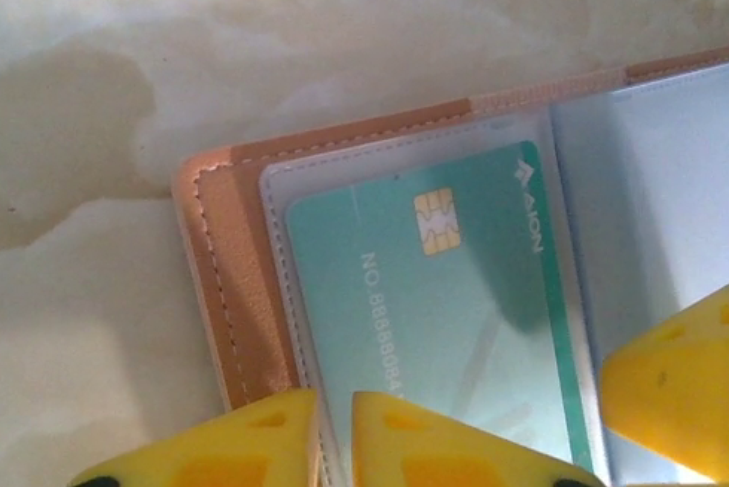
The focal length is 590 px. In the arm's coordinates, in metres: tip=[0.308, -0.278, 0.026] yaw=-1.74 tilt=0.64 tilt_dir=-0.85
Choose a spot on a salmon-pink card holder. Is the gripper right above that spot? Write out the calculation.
Salmon-pink card holder: pixel (229, 246)
Where the gripper would land: (305, 398)
Gap right in the picture: about -0.015 m
Gap up in the picture: about 0.027 m
Picture right, in the arm's axes = (cos(yaw), sin(yaw)) = (cos(-1.74), sin(-1.74)) = (-0.168, -0.986)
Picture up, in the arm's axes = (-sin(yaw), cos(yaw)) = (0.986, -0.168)
Move = gap right * picture right + gap up * picture up = -0.015 * (-0.168, -0.986) + 0.027 * (0.986, -0.168) = (0.029, 0.010) m
Goal = tip + move = (0.308, -0.278) + (0.029, 0.010) = (0.337, -0.268) m
Distance to move = sqrt(0.029^2 + 0.010^2) = 0.031 m
Lined up (within 0.02 m)? 0.031 >= 0.02, so no
